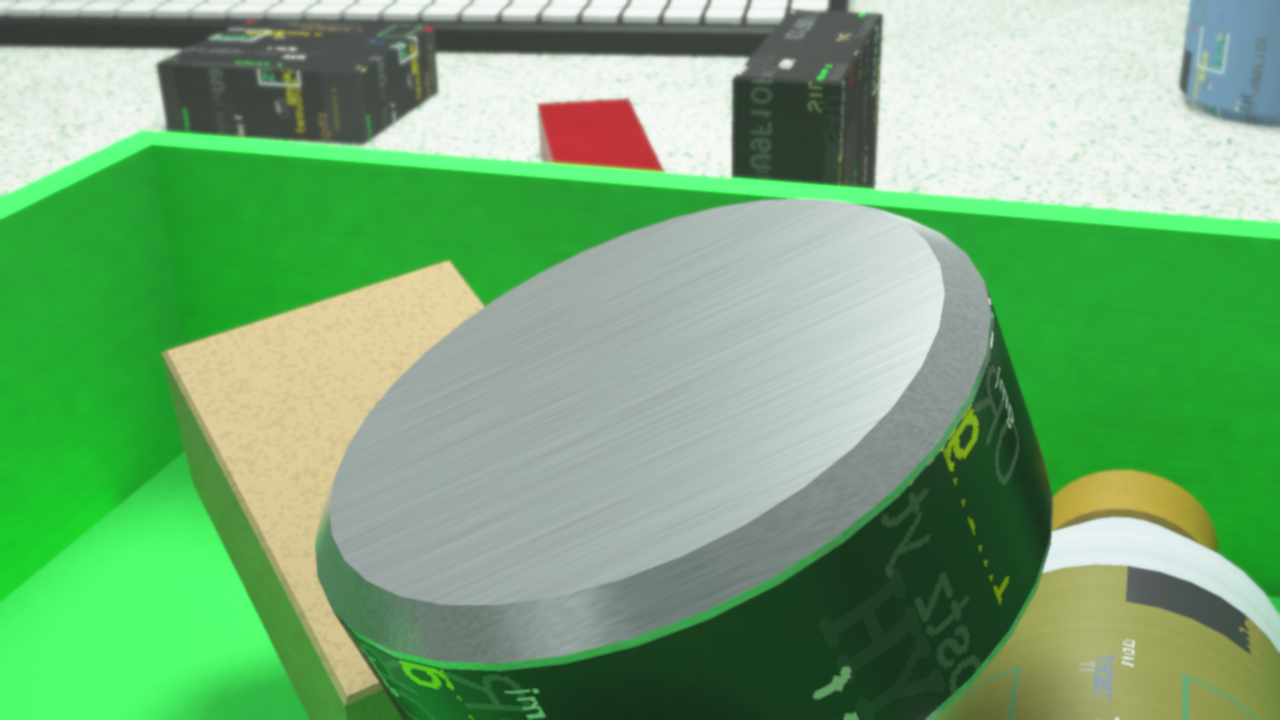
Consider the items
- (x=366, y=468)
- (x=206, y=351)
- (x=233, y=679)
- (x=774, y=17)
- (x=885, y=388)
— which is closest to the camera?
(x=885, y=388)

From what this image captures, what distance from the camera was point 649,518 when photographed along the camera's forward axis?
5.93 inches

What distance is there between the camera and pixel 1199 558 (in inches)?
8.41

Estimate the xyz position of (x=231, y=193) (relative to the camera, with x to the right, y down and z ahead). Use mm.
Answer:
(-88, -36, 324)

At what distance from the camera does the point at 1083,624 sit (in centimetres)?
19.8

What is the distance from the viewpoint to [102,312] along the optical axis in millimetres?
315

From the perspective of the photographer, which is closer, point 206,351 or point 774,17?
point 206,351

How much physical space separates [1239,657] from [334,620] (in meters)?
0.12

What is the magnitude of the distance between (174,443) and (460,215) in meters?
0.09

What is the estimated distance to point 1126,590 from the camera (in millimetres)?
204

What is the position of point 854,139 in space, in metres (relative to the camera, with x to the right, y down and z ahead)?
(0.057, -0.059, 0.402)

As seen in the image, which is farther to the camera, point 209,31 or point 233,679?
point 209,31

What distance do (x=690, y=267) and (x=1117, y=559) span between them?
0.07 m

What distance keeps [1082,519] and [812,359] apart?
0.10 metres

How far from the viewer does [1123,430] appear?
283 mm

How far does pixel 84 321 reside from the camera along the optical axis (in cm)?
31.0

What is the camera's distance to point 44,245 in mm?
296

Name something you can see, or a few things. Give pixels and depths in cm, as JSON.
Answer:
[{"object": "can", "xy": [700, 484], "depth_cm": 15.2}]
